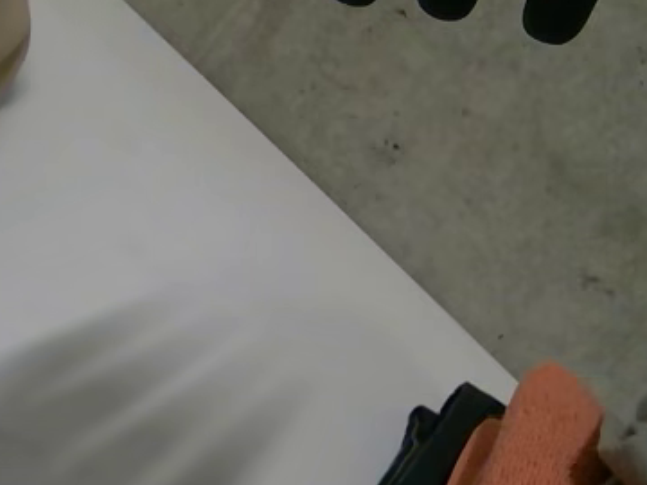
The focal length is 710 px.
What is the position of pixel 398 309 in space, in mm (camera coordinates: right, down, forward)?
(58, 54, 579)

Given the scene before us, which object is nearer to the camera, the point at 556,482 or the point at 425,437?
the point at 556,482

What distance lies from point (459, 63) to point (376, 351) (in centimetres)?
29.1

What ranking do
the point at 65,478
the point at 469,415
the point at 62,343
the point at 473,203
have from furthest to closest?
the point at 473,203 → the point at 469,415 → the point at 62,343 → the point at 65,478

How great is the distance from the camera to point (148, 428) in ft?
0.881

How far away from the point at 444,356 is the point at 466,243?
0.427 ft

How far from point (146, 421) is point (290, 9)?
50.0 centimetres

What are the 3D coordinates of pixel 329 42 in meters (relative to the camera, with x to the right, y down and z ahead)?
(0.005, -0.186, 0.670)

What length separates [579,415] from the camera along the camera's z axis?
32.5 centimetres

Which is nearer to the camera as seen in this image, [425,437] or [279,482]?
[279,482]

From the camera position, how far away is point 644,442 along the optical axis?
0.256 metres

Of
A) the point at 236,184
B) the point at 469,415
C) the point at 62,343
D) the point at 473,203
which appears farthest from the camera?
the point at 473,203

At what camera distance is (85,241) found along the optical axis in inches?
13.07

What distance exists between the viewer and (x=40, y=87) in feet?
1.375

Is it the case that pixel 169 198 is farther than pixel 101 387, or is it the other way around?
pixel 169 198

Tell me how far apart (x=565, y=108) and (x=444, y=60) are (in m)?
0.108

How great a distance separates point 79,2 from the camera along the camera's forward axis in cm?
61.1

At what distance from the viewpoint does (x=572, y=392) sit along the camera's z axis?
0.345 m

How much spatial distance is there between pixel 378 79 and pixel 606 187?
0.702 feet

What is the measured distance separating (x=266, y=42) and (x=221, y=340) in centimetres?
41.5

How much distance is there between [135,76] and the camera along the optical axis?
560 mm

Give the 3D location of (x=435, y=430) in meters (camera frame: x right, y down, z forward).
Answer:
(0.055, 0.094, 0.362)

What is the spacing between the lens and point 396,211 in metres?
0.676
